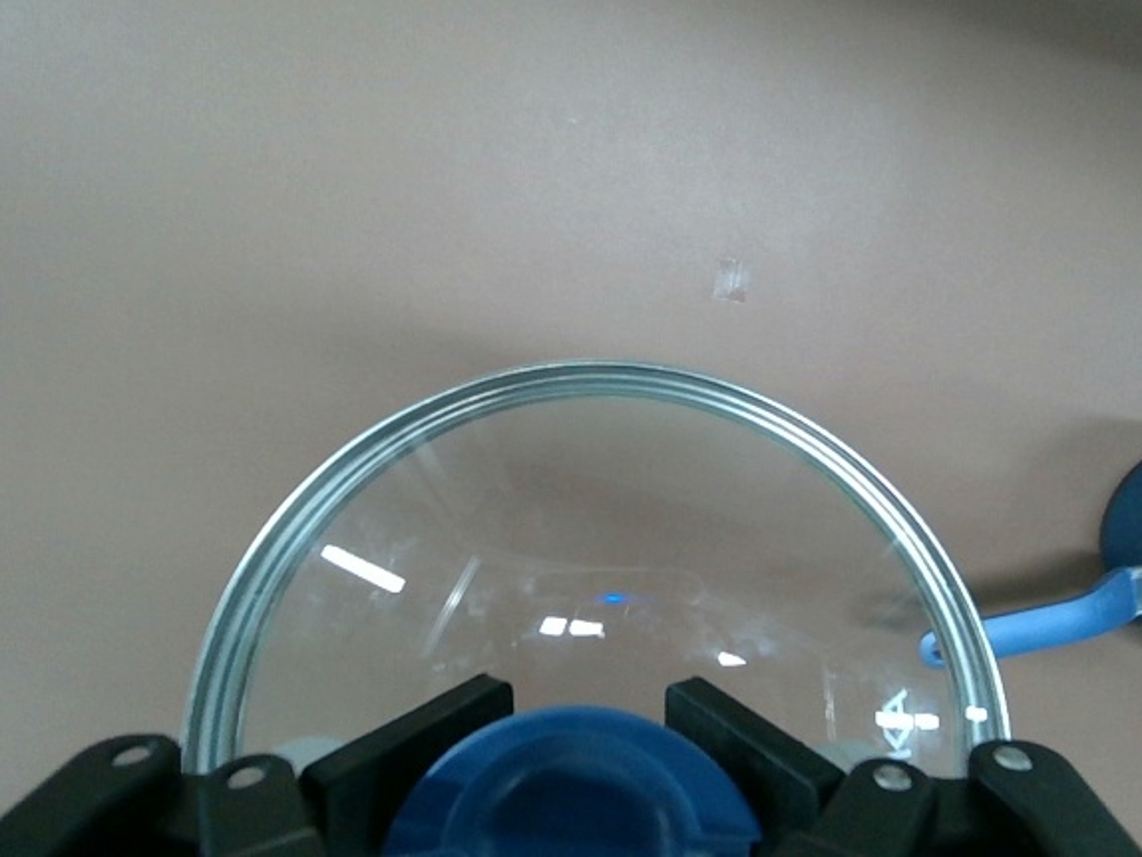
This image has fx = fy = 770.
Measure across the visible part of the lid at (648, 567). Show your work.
Actual span: about 15.7 cm
Opposite edges: (240, 566), (952, 568)
Span in pixels = sqrt((952 - 240)^2 + (568 - 566)^2) = 712 px
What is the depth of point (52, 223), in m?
0.543
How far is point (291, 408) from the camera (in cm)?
56.7
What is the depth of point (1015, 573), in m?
0.598
